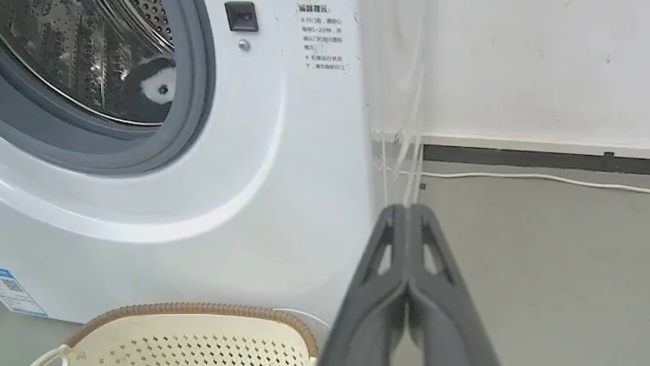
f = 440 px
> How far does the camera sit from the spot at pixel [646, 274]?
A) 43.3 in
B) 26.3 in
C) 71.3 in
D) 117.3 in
B
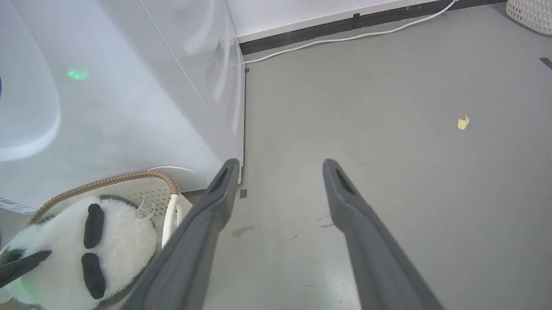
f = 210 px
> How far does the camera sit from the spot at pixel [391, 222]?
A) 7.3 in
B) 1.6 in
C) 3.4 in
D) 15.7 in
D
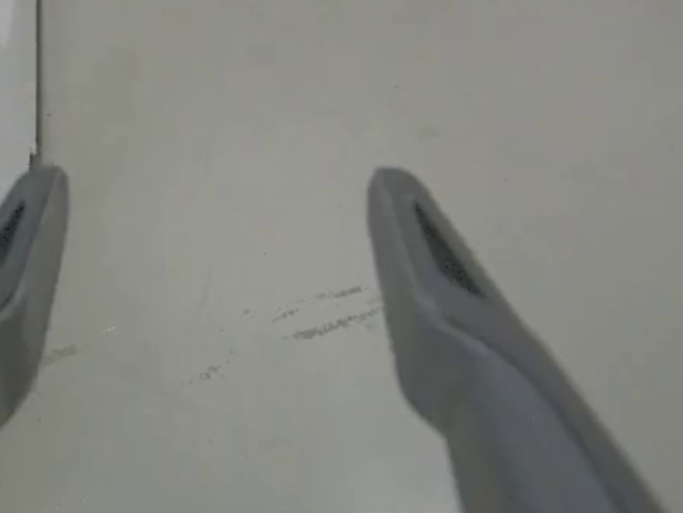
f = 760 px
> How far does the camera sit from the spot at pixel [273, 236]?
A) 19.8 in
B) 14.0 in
A
